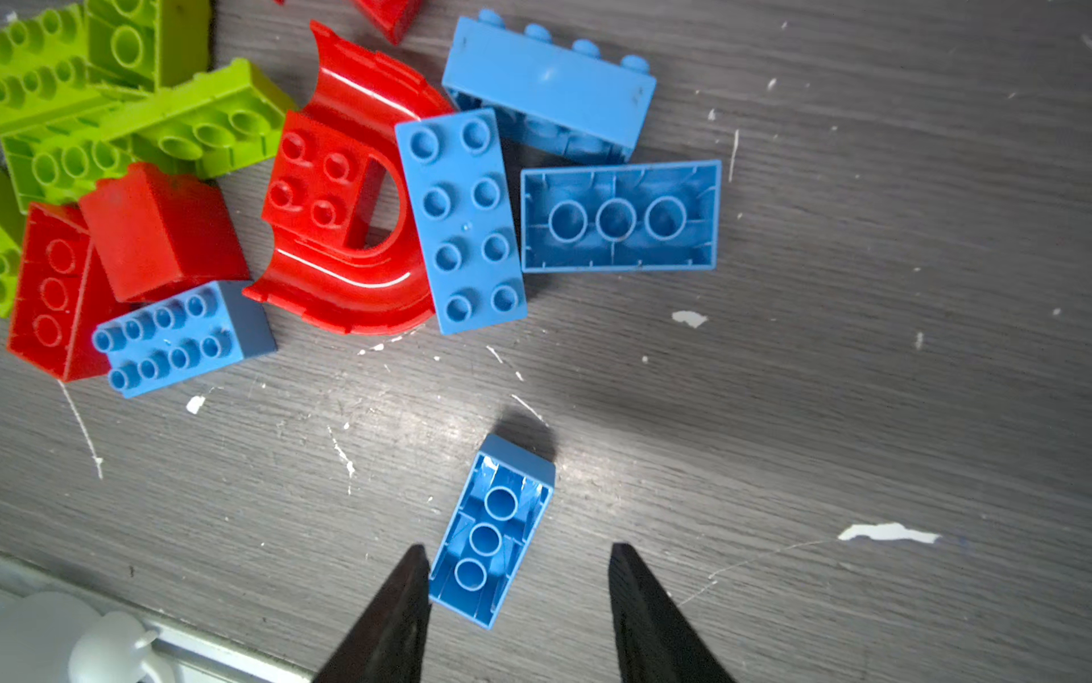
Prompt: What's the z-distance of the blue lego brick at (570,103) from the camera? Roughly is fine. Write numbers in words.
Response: twelve centimetres

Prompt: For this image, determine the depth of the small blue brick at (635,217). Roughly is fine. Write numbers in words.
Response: thirteen centimetres

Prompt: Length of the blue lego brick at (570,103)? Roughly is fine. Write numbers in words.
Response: six centimetres

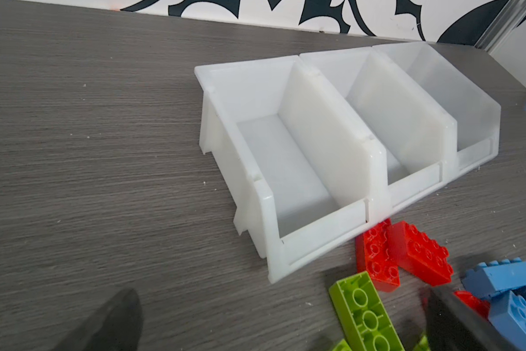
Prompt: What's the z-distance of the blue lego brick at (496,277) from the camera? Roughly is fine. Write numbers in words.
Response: twenty-eight centimetres

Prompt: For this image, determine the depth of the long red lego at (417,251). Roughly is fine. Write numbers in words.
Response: twenty-seven centimetres

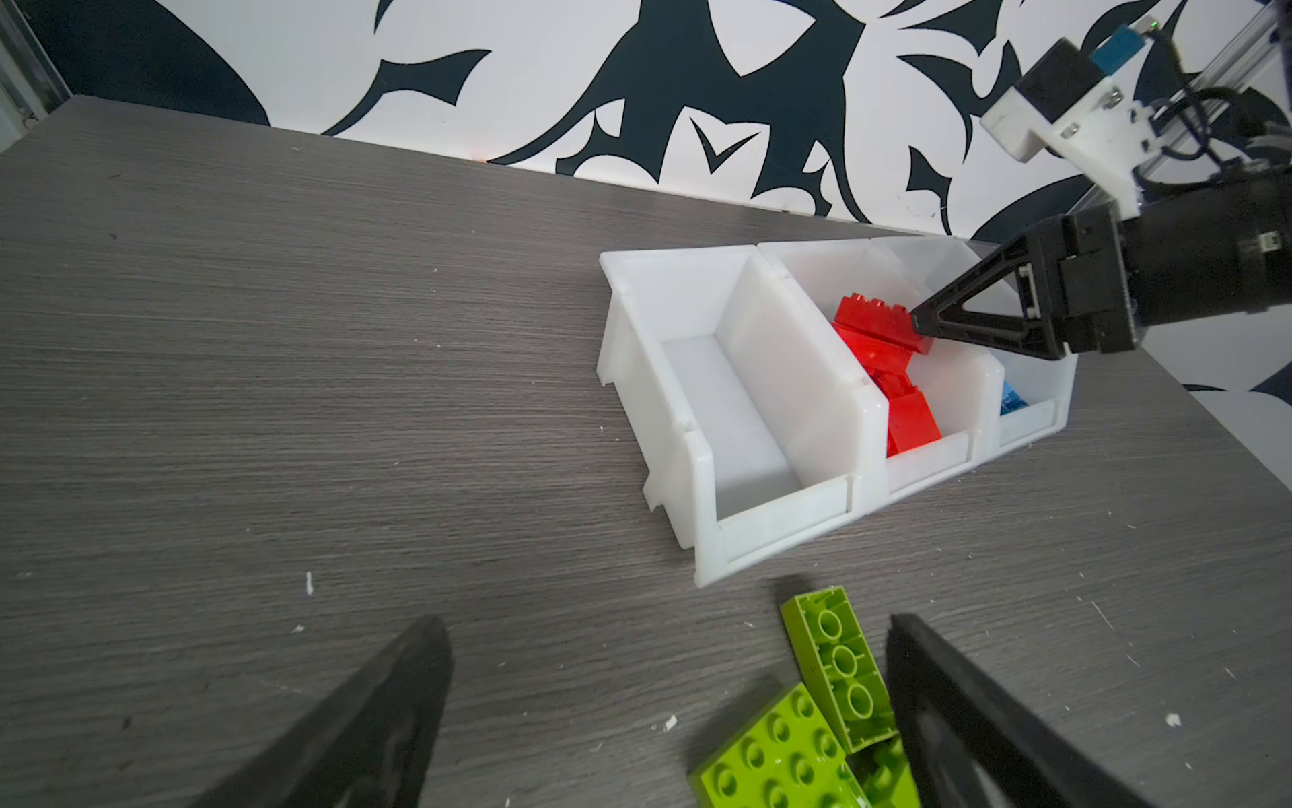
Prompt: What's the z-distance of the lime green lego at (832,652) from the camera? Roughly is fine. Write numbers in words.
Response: twenty-three centimetres

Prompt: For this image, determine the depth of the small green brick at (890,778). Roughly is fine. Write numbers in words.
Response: twenty centimetres

